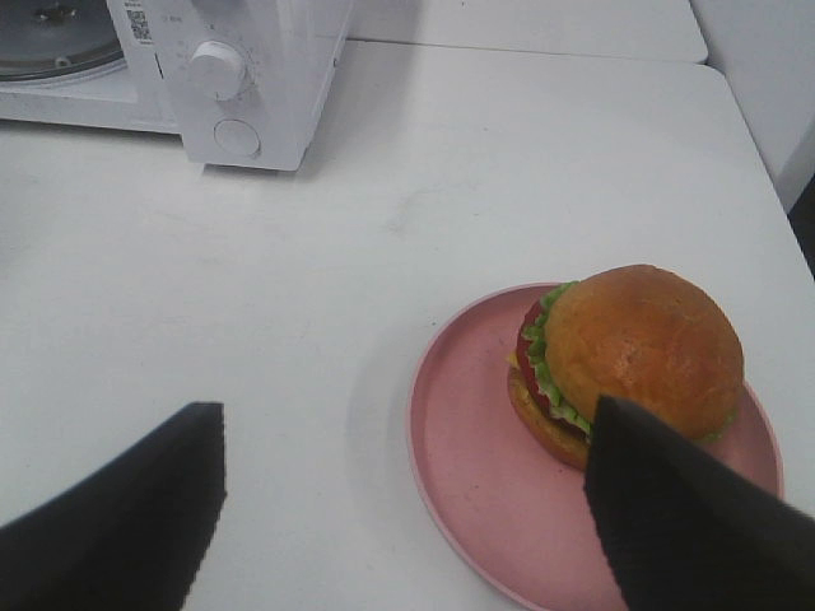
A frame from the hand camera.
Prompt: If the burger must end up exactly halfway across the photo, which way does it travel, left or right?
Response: Left

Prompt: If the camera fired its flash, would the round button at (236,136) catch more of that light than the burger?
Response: No

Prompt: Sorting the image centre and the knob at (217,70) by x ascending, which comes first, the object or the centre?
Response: The object

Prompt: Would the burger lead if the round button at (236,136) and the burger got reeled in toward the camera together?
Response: Yes

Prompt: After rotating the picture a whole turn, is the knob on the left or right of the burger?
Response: Left

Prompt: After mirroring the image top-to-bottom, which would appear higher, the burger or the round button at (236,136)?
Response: The burger

